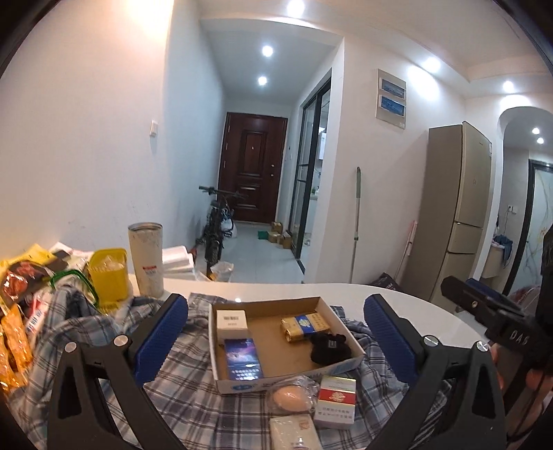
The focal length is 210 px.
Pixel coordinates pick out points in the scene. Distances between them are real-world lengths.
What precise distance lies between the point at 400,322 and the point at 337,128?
1.688 meters

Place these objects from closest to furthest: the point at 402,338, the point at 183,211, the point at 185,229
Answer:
the point at 402,338, the point at 183,211, the point at 185,229

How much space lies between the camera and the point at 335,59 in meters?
1.421

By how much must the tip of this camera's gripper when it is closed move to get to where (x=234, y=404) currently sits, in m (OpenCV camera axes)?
(-0.059, 0.205, 0.093)

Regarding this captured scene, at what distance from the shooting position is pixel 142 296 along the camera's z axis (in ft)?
1.164

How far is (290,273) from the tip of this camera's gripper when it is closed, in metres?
2.304

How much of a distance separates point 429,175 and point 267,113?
3287 mm

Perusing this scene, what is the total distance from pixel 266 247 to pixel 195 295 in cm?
263.7

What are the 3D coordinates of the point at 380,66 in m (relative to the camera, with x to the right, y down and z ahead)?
(0.916, -1.478, 1.269)

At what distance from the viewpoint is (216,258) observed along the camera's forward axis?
6.256ft

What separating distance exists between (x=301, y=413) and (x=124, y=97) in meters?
1.237

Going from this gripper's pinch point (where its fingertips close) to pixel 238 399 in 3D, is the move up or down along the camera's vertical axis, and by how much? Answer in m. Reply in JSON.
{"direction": "down", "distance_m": 0.203}

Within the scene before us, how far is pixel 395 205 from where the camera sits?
1.638 m

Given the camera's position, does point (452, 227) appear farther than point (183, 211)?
No

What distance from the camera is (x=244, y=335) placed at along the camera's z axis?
334 mm

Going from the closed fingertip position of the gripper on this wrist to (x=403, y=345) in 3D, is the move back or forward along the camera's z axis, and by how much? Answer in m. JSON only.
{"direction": "back", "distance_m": 0.066}

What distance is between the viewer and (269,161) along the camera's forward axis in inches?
159.98

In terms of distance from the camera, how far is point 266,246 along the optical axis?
3188 mm

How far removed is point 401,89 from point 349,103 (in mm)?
625

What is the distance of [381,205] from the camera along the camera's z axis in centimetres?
161.9

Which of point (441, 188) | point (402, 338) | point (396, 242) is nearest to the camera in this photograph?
point (402, 338)

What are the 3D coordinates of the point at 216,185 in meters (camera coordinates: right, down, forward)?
(-1.177, -0.962, 4.019)

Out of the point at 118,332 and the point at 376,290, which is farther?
the point at 376,290

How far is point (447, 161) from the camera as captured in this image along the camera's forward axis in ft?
4.232

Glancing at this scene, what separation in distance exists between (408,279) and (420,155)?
1.185 metres

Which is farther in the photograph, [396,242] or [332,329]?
[396,242]

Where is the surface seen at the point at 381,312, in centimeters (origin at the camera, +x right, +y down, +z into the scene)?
(4.9, 3.7, 8.6)
